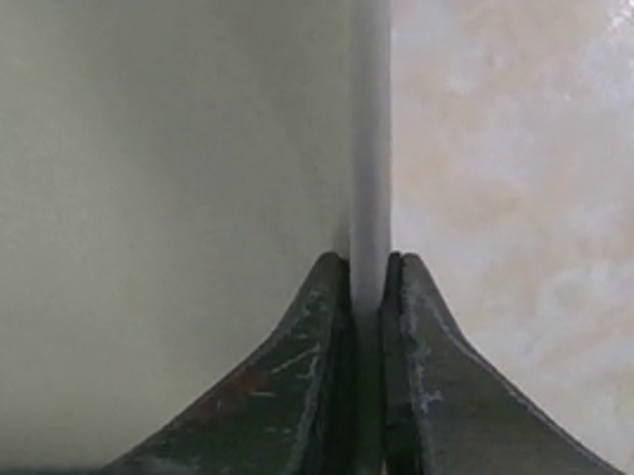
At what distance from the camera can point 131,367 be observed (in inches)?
6.78

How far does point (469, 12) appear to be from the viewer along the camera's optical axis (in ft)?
0.89

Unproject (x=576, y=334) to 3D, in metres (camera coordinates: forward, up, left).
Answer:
(0.311, -0.029, -0.079)

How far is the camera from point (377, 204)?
0.15 m

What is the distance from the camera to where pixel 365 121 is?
0.15m

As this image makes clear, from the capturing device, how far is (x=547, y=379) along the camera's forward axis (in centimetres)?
31.8

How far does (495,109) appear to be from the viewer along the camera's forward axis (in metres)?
0.28

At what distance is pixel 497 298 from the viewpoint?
30.6 centimetres

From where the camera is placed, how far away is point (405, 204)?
29.3 centimetres

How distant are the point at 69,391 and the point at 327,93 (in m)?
0.07

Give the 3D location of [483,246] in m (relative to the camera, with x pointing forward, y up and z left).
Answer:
(0.299, -0.002, -0.049)

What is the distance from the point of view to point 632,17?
27.0 cm

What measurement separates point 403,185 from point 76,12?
0.16 metres

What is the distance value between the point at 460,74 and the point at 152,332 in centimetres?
14.0

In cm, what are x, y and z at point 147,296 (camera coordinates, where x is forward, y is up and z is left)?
(16.6, -0.9, 2.6)

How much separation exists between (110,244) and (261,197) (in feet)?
0.08
